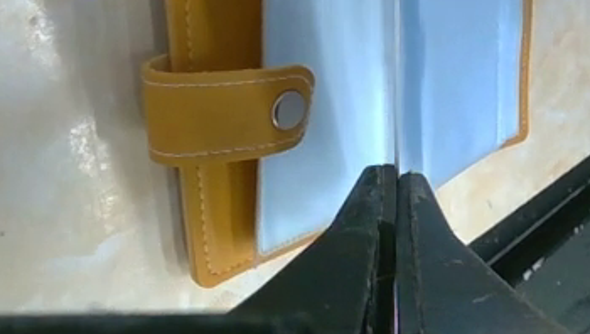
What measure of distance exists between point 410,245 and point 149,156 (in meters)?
0.099

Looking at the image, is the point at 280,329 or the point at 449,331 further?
the point at 449,331

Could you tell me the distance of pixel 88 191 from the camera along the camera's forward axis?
17.7 cm

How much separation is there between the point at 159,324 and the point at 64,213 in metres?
0.147

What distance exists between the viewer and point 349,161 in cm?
21.1

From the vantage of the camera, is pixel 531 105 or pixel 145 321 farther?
pixel 531 105

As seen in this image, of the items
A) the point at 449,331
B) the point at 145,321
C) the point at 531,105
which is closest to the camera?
the point at 145,321

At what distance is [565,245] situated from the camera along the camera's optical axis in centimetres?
34.7

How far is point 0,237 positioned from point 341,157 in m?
0.088

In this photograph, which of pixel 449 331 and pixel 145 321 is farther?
pixel 449 331

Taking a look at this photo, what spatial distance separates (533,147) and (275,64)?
0.173m

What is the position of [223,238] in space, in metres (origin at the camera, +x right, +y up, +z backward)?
(-0.018, -0.018, -0.196)

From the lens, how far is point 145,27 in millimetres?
176

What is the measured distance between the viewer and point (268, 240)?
0.196m

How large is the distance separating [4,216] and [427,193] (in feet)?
0.307

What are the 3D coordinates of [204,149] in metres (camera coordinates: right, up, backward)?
(-0.020, 0.004, -0.169)

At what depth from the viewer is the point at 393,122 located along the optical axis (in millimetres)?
226

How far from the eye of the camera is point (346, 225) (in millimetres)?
111

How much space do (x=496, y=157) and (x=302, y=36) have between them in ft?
0.454

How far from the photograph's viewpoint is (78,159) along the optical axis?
0.174m

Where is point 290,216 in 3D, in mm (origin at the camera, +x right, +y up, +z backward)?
(0, -13, -199)

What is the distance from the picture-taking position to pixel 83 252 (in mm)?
181

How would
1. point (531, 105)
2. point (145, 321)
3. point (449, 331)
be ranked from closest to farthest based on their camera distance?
point (145, 321) < point (449, 331) < point (531, 105)
